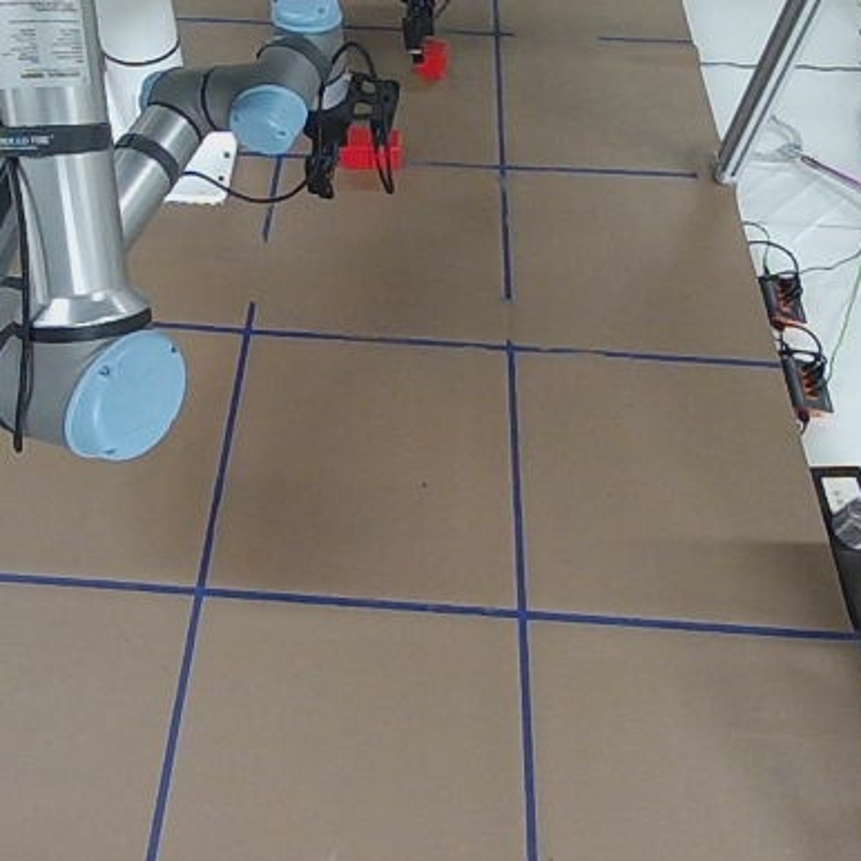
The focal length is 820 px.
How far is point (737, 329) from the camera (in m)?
1.258
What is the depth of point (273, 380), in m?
1.203
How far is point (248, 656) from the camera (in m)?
0.978
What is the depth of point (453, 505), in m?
1.089
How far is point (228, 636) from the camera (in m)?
0.989
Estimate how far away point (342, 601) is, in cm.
101.6
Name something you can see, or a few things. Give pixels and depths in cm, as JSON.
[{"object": "metal cup", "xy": [857, 520], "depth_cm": 108.6}]
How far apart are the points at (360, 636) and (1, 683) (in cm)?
42.3
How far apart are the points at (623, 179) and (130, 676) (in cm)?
111.8
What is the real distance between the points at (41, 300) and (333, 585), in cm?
53.1
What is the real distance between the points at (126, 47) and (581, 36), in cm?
95.0
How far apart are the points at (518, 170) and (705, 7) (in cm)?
86.7
